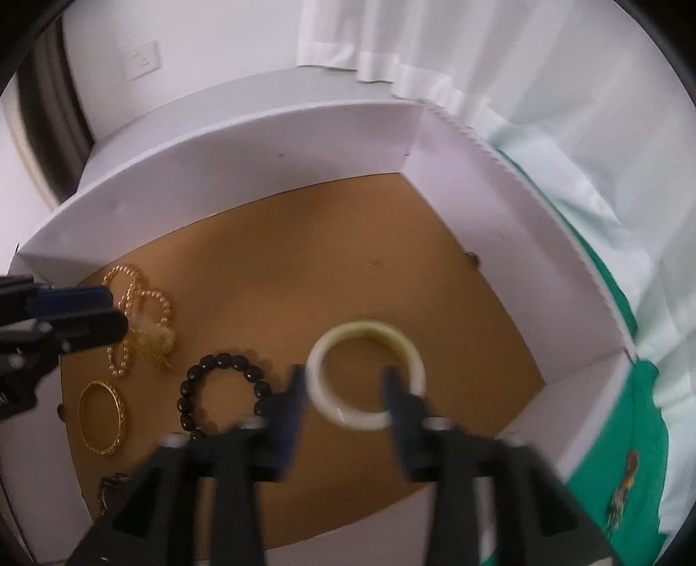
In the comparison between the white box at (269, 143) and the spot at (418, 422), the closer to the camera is the spot at (418, 422).
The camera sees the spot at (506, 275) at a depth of 21 centimeters.
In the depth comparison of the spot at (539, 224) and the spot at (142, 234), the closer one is the spot at (539, 224).
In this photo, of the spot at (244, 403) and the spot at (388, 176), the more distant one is the spot at (388, 176).
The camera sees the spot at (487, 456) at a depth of 6 centimeters.
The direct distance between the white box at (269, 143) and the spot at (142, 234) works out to 16 centimeters.
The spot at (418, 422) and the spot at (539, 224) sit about 18 centimeters from each other.
